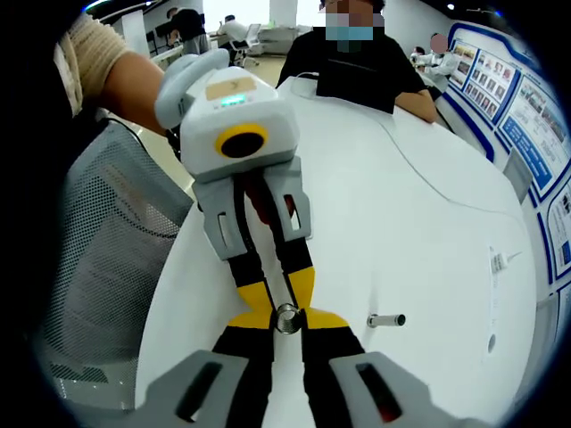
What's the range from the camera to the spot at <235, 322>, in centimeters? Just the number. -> 7.9
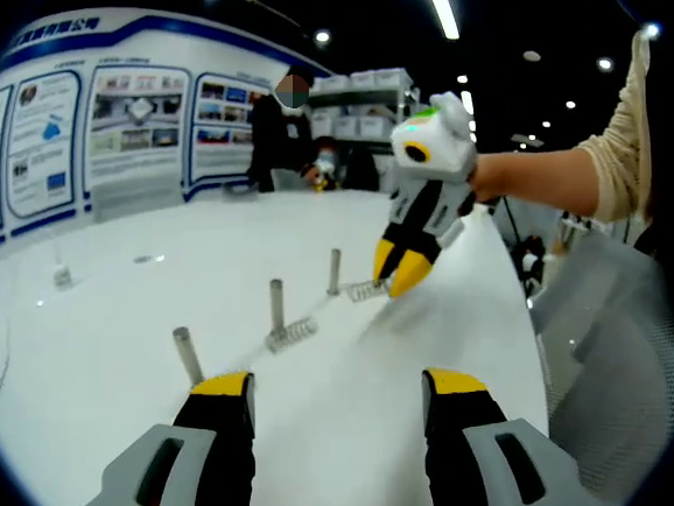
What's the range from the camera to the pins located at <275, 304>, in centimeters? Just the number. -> 20.9
